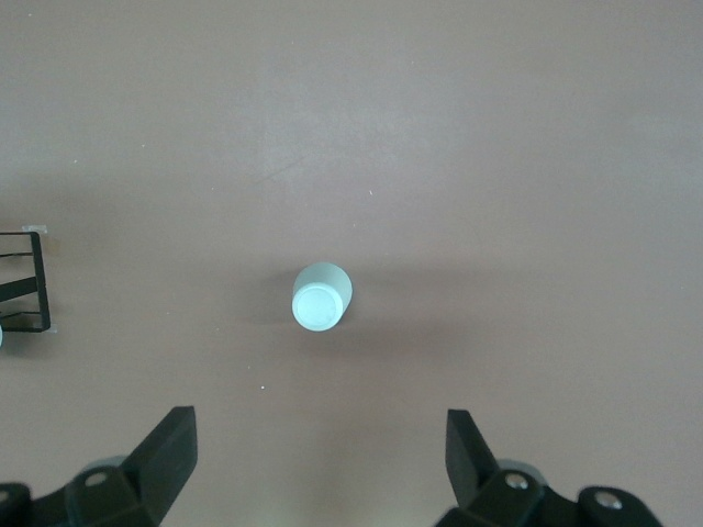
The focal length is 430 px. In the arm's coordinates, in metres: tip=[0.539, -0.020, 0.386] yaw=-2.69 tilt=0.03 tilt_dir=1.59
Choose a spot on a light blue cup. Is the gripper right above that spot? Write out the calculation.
Light blue cup: pixel (323, 284)
Spot straight below the gripper: (346, 269)
Gap right in the image ≈ -0.023 m
Gap up in the image ≈ -0.004 m
Image right, in the arm's axes = (cos(yaw), sin(yaw)) = (cos(-2.69), sin(-2.69)) = (-0.900, -0.436)
Image up, in the arm's axes = (-sin(yaw), cos(yaw)) = (0.436, -0.900)
Move = gap right × image right + gap up × image up = -0.023 × (-0.900, -0.436) + (-0.004) × (0.436, -0.900) = (0.019, 0.014) m
Target = tip + move = (0.539, -0.020) + (0.019, 0.014) = (0.558, -0.006) m
Distance to move = √(0.019² + 0.014²) = 0.024 m
Lined up (within 0.02 m)? 0.024 ≥ 0.02, so no
